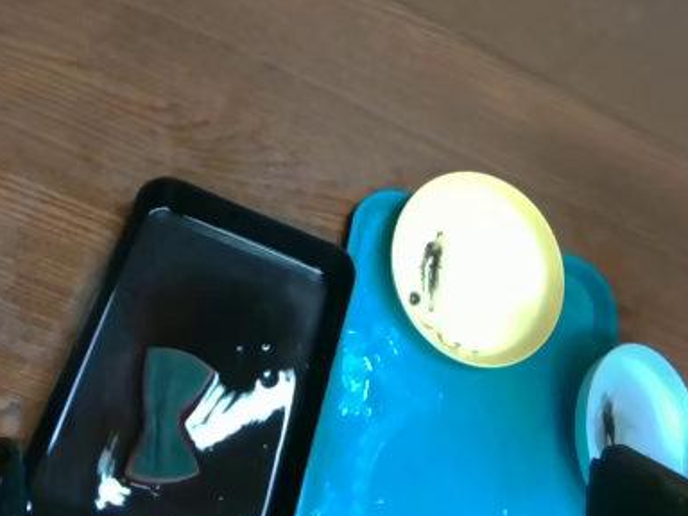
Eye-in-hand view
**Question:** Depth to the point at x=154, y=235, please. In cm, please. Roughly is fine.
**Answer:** 47

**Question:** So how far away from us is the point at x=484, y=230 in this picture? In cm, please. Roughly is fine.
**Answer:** 59

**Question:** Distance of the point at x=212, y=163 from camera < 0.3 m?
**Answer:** No.

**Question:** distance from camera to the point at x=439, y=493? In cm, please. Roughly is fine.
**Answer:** 49

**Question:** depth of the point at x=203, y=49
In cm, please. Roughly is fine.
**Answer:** 55

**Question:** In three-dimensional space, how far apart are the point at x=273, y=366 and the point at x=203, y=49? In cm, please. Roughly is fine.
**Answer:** 31

